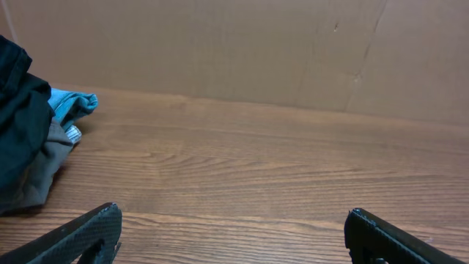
To be level with the dark fabric at pixel (26,113), the gripper must still advance 0.153 meters.
The left-right offset of the dark fabric at pixel (26,113) with respect to the end effector is 0.212 meters to the left.
